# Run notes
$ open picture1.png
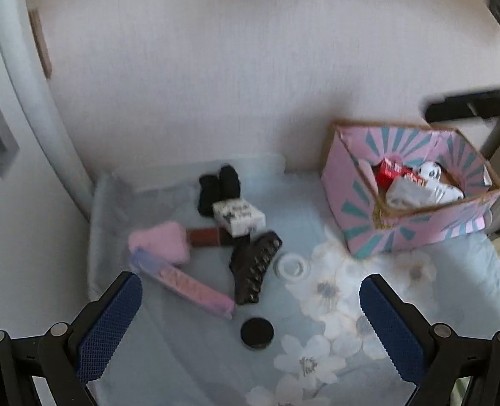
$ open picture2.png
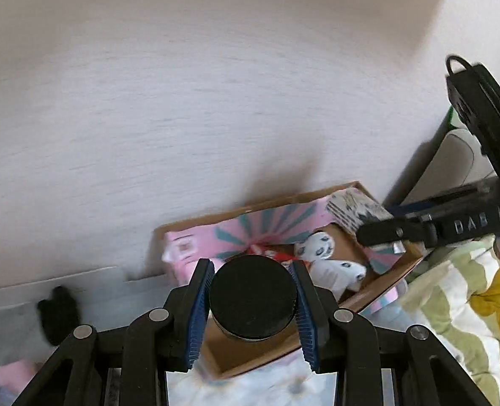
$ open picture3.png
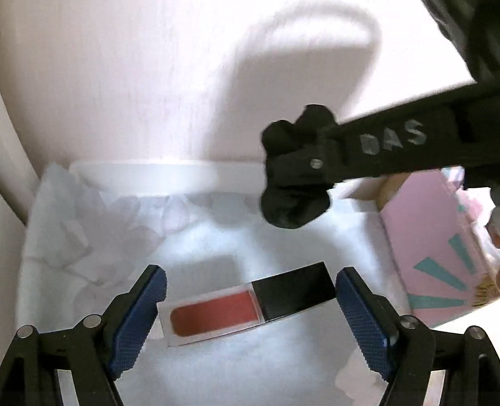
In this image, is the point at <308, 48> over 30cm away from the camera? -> No.
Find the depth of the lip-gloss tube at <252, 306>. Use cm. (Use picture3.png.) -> Around 10.5cm.
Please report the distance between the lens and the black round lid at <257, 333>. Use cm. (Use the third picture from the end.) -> Around 26.4cm.
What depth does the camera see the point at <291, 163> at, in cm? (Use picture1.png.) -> Around 41.7cm.
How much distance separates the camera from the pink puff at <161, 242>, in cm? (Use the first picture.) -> Around 32.8cm.
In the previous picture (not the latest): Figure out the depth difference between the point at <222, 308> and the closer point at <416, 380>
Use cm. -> Around 5.1cm.
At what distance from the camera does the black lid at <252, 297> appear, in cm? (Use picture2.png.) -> Around 10.0cm.
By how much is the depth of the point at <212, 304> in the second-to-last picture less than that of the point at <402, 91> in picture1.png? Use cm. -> 24.0cm.
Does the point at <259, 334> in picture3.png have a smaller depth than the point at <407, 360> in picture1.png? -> No.
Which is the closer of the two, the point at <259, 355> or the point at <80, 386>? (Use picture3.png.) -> The point at <80, 386>.
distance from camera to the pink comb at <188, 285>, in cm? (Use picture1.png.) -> Around 29.2cm.
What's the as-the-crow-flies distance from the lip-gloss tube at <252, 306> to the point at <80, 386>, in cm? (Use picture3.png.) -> Around 7.6cm.
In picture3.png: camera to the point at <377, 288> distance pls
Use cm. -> Around 25.8cm.
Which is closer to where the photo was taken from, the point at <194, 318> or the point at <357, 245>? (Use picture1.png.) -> The point at <194, 318>.
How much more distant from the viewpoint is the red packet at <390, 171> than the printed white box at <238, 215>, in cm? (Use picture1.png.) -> Around 6.0cm.
